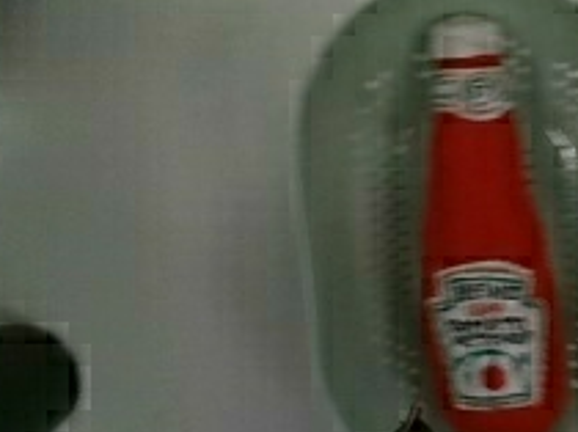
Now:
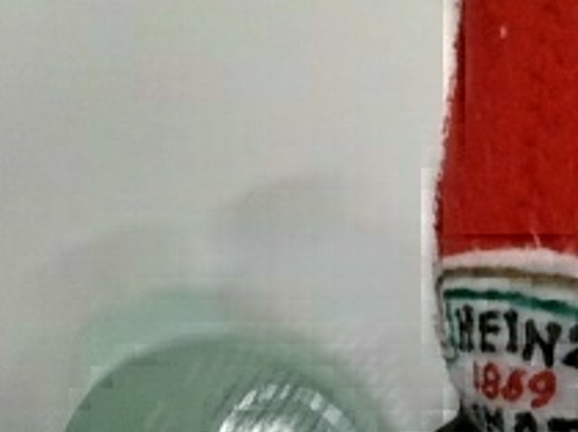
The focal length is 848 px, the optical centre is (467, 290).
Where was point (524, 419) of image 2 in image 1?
moved
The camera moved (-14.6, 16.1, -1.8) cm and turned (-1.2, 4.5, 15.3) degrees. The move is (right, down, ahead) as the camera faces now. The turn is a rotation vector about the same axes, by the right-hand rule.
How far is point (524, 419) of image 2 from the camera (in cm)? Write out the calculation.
In image 1: it moved, so can't triangulate
Estimated depth ≈ 13.9 cm
